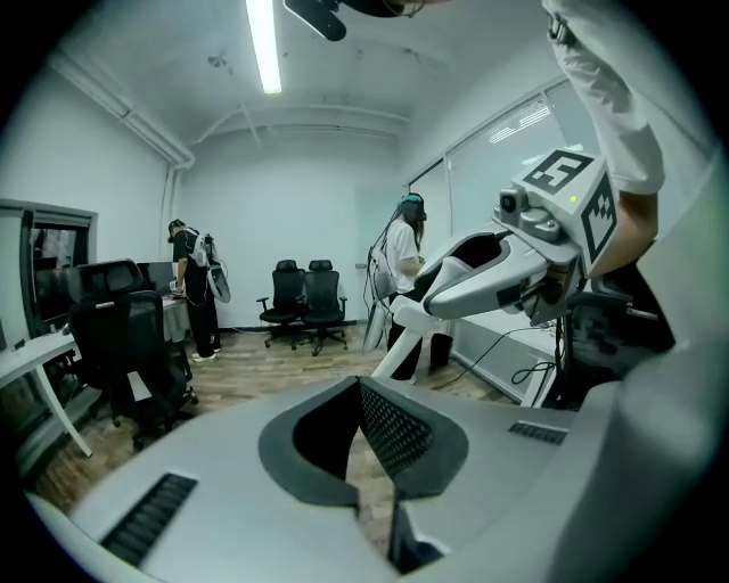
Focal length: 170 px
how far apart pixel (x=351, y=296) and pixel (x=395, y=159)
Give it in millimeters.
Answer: Somewhere around 2581 millimeters.
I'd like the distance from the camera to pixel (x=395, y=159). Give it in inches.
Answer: Roughly 103 inches.
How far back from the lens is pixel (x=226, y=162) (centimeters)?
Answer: That's 192 centimeters.
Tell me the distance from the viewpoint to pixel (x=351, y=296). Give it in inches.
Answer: The camera is 109 inches from pixel (x=351, y=296).
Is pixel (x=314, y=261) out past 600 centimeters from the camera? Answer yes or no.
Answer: no
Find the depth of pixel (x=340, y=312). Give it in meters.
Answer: Roughly 2.27 meters from the viewpoint.
